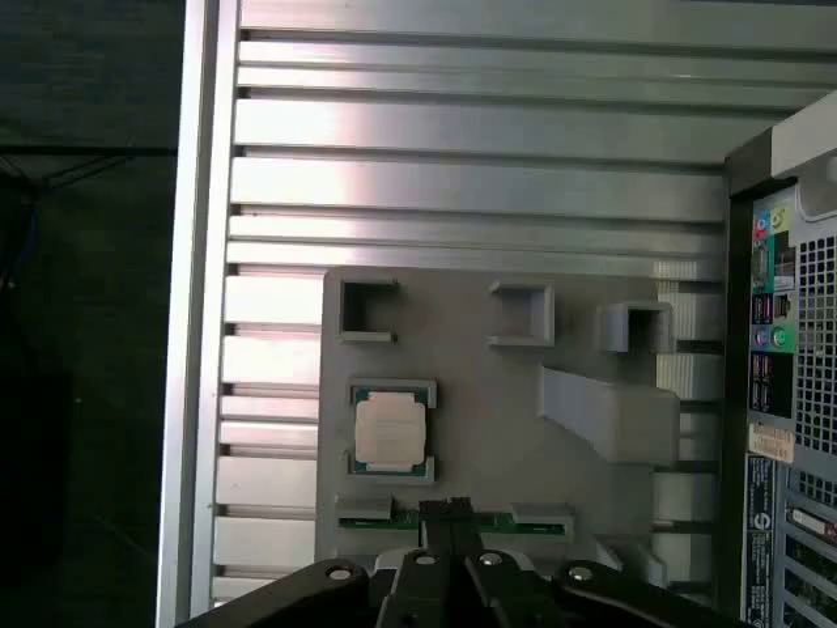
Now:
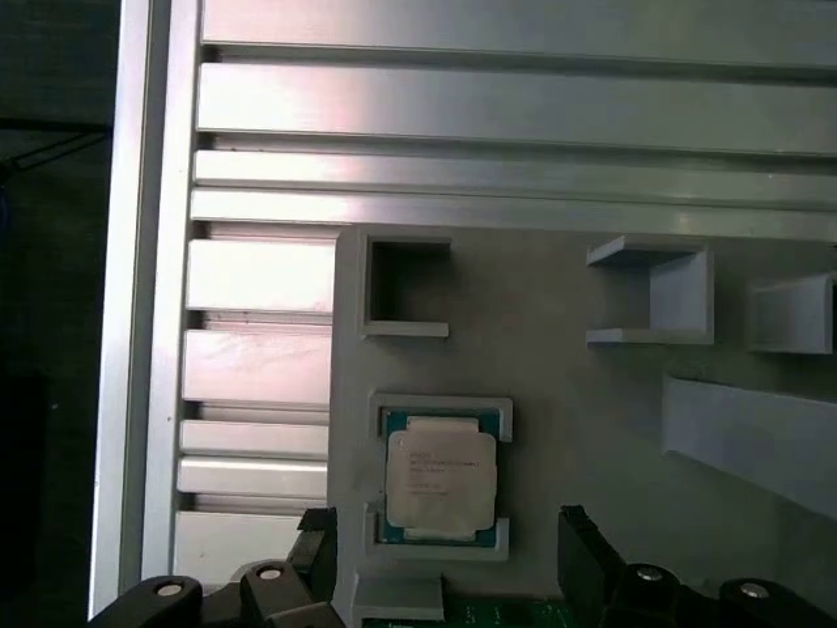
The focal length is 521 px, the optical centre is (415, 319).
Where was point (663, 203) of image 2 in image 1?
[542, 251]
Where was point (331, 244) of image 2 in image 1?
[320, 278]
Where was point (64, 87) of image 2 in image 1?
[86, 111]
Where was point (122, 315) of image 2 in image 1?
[181, 326]
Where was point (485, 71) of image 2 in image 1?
[424, 161]
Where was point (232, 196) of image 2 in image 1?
[254, 247]
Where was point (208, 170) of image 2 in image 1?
[238, 229]
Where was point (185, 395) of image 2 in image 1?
[223, 380]
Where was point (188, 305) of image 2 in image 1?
[225, 320]
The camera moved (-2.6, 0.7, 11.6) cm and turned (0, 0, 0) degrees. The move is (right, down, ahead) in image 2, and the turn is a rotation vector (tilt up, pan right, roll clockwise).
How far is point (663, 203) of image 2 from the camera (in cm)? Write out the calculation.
Match in image 1: (542, 251)
Lens distortion: small
Corrected for the turn = (542, 251) rotated by (0, 0, 0) degrees = (542, 251)
Parallax in x = 542 - 663 = -121 px
Pixels from centre = 542 - 415 = 127 px
Depth = (focal length * move right - pixels from centre * move ahead) / parallax = (521 * (-2.6) - 127 * 11.6) / (-121) = (-1354.6 - 1473.2) / (-121) = -2827.8 / (-121) = 23.4 cm
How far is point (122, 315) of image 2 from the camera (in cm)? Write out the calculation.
Match in image 1: (181, 326)
Lens distortion: small
Corrected for the turn = (181, 326) rotated by (0, 0, 0) degrees = (181, 326)
Parallax in x = 181 - 122 = 59 px
Pixels from centre = 181 - 415 = -234 px
Depth = (focal length * move right - pixels from centre * move ahead) / parallax = (521 * (-2.6) - (-234) * 11.6) / 59 = (-1354.6 - (-2714.4)) / 59 = 1359.8 / 59 = 23.0 cm
